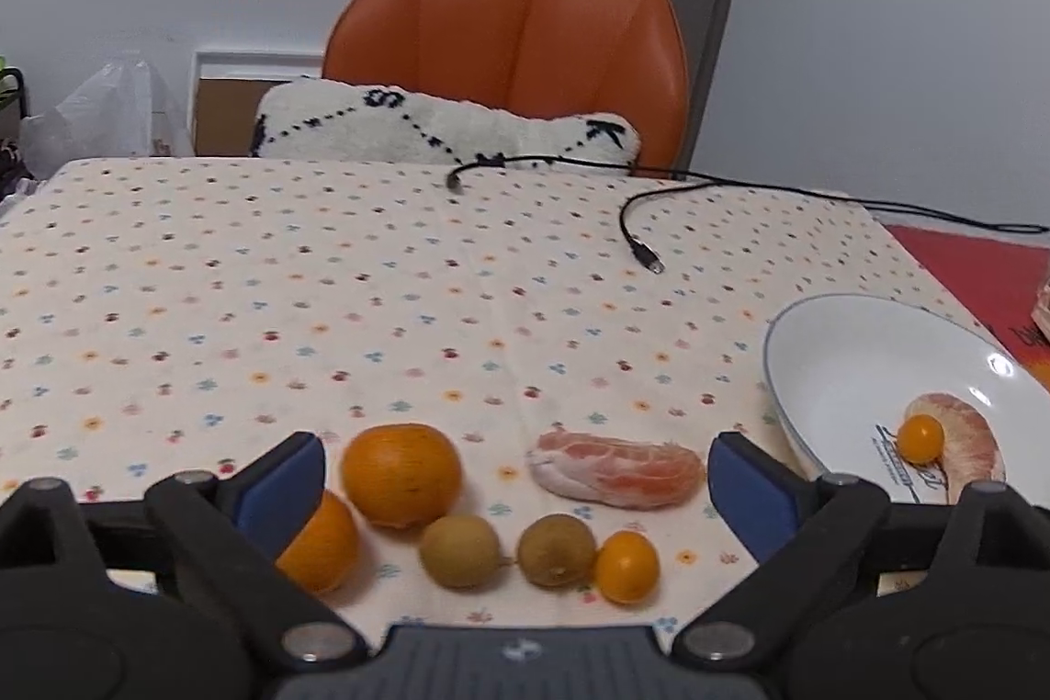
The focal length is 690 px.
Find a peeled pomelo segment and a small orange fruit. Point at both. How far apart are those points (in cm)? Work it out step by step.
Peeled pomelo segment: pixel (642, 476), depth ≈ 25.6 cm
Small orange fruit: pixel (401, 471), depth ≈ 22.0 cm
Offset across the image ≈ 8.8 cm
Depth offset = 25.6 - 22.0 = 3.6 cm
Distance = sqrt(offset across the image^2 + depth offset^2) = sqrt(8.8^2 + 3.6^2) = 9.5 cm
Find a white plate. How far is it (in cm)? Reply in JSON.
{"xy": [846, 364], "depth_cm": 35.2}
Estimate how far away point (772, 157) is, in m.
1.55
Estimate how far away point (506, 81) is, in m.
0.91
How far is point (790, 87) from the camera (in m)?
1.48
